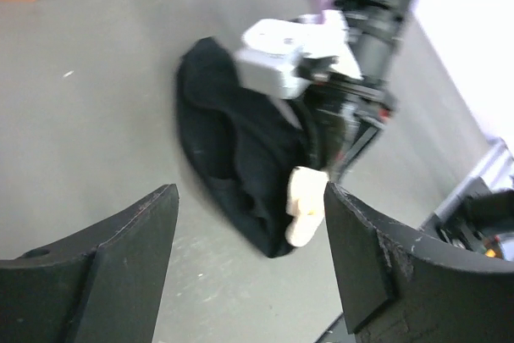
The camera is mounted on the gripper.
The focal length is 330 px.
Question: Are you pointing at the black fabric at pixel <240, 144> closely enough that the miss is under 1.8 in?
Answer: no

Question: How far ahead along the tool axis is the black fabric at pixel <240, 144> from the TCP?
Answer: about 4.6 in

